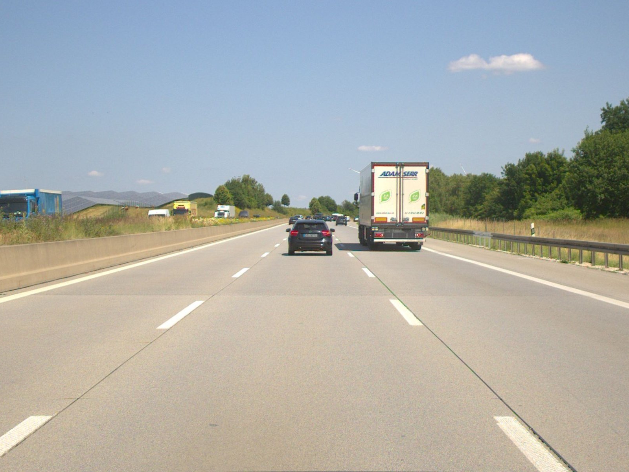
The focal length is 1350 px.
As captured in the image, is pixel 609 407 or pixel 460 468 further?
pixel 609 407

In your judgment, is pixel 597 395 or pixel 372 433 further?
pixel 597 395

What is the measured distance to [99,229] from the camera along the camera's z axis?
130 feet

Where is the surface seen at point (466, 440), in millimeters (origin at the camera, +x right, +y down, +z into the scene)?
(1047, 1405, 9307)

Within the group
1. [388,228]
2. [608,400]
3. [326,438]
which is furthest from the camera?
[388,228]

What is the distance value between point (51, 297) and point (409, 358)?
1236cm

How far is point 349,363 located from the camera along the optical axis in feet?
46.7

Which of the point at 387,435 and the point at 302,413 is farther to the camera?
the point at 302,413

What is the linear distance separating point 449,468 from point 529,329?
1065 centimetres

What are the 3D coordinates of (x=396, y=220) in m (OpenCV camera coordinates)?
(3.64, -0.69, 59.70)

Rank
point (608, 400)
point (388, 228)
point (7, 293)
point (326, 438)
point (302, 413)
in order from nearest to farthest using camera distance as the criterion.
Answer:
point (326, 438)
point (302, 413)
point (608, 400)
point (7, 293)
point (388, 228)

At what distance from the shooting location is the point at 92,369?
44.5ft

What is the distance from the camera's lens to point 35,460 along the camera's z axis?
8651mm

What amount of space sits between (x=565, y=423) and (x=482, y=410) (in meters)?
0.80

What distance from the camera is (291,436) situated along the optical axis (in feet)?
31.2

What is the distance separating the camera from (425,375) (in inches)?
520

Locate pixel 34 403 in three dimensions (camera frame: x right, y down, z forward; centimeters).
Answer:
(-232, 137, 1116)

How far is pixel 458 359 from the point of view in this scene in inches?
574

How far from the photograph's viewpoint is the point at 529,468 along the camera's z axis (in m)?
8.33

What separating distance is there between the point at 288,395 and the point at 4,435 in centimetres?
290

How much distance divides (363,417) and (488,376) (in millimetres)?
2970

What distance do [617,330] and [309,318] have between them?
4598mm

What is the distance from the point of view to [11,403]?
1110 centimetres
